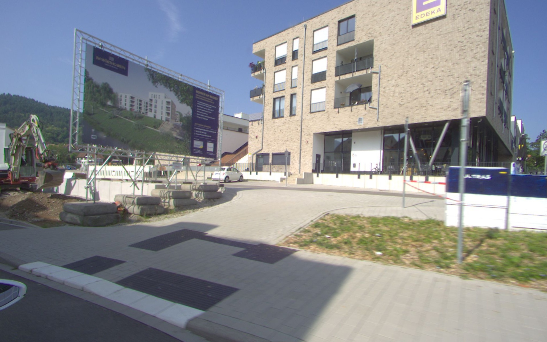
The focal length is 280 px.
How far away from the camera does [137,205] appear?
32.4 feet

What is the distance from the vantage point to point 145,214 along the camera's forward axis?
932 centimetres

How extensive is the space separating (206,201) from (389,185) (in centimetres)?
1443

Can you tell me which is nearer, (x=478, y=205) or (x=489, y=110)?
(x=478, y=205)

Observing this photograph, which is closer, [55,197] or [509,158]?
[55,197]

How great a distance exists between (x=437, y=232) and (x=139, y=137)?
982 centimetres

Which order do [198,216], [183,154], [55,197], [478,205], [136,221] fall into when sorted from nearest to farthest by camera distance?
1. [478,205]
2. [198,216]
3. [136,221]
4. [183,154]
5. [55,197]

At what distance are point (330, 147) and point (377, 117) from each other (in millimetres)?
8194

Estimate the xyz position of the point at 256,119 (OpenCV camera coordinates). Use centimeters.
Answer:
(-224, -697, 3583)

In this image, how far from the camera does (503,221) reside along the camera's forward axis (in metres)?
6.13

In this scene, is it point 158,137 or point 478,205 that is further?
point 158,137

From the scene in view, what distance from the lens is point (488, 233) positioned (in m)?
5.56

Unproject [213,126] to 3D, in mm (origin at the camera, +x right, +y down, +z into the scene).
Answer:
(-2905, -2298, 13537)

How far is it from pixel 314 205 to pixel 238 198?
11.5 feet

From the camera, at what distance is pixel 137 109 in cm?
1021

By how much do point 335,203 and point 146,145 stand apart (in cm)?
731

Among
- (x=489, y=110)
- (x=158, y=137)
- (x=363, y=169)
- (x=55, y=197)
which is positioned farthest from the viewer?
(x=363, y=169)

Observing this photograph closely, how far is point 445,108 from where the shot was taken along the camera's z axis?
21.4 m

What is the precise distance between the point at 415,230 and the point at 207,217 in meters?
5.48

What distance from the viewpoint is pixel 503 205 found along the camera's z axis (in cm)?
613

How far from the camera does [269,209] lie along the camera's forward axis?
9.12 m

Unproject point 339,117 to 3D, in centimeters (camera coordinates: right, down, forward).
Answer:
(653, -559, 2774)

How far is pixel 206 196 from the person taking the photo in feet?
40.8
